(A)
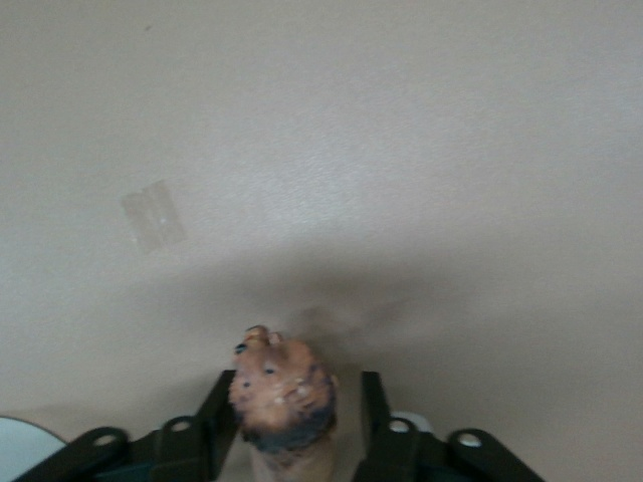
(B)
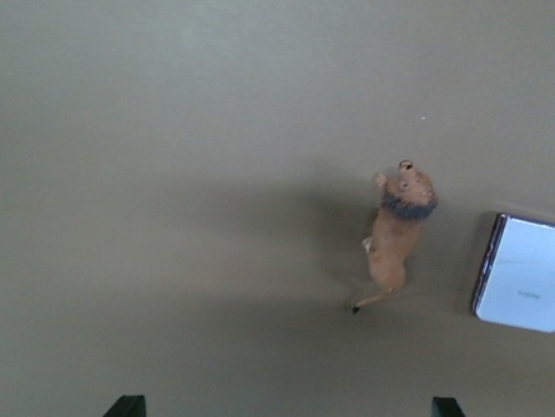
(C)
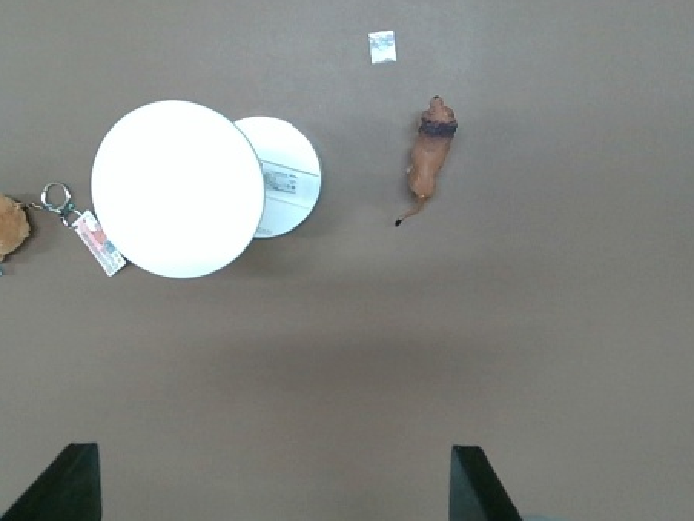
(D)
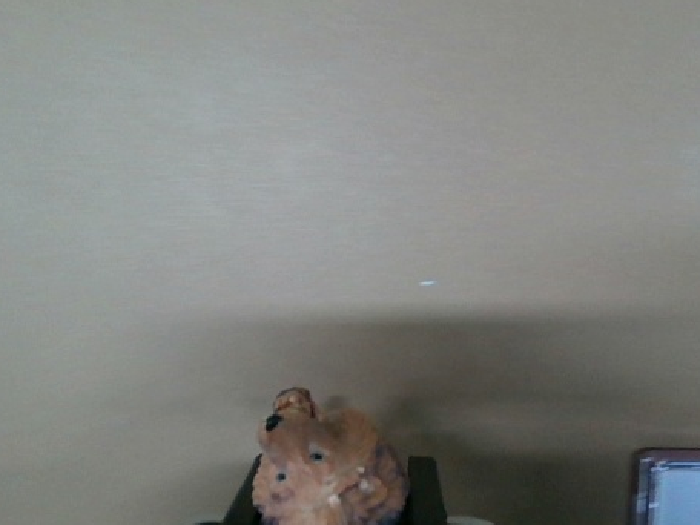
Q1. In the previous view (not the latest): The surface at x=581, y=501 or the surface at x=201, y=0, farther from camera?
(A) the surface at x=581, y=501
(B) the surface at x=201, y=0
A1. A

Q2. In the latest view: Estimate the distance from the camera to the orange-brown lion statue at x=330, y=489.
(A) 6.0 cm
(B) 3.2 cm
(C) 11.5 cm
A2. C

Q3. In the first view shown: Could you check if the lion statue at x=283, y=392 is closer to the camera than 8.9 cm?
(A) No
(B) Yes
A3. A

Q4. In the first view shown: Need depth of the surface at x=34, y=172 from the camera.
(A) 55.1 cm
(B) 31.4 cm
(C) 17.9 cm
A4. C

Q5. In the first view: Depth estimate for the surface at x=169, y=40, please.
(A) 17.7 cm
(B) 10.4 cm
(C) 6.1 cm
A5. A

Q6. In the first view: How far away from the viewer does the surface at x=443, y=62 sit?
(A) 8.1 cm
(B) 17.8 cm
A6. B

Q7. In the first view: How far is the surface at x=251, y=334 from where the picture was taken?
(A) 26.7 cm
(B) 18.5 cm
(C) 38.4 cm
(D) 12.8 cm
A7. D

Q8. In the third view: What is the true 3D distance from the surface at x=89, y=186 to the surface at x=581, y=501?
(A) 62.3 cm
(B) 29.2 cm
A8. A

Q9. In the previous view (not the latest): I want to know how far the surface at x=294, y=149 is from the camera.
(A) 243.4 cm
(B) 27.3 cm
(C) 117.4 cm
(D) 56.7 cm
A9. D

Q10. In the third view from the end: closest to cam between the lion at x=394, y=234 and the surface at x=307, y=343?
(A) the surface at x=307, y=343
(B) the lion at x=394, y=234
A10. B

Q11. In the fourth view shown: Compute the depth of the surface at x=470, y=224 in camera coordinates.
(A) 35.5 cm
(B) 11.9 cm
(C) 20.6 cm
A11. C

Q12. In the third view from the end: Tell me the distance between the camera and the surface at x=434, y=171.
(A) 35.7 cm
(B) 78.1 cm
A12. A

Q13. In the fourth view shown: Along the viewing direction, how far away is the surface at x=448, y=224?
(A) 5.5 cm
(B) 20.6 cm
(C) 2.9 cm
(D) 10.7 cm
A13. B

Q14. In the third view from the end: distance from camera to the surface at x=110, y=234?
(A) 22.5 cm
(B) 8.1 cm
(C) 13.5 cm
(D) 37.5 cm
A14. D

